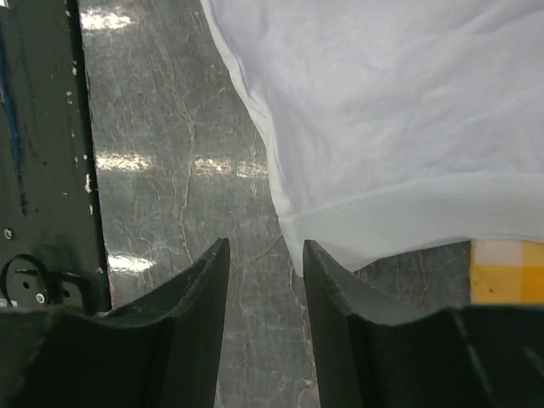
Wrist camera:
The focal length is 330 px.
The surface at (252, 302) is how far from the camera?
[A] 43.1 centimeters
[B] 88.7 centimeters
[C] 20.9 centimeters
[C] 20.9 centimeters
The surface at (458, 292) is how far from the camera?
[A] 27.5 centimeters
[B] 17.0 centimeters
[B] 17.0 centimeters
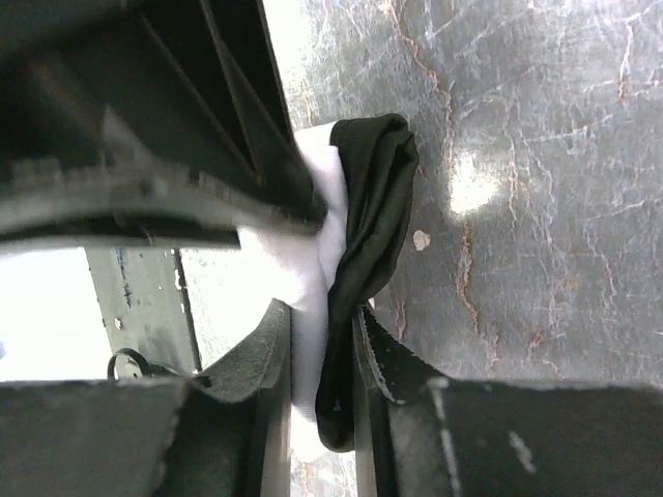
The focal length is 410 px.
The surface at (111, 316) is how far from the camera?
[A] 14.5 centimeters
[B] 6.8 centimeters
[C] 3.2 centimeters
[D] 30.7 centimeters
[D] 30.7 centimeters
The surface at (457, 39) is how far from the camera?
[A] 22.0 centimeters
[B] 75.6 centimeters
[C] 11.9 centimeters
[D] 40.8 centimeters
[C] 11.9 centimeters
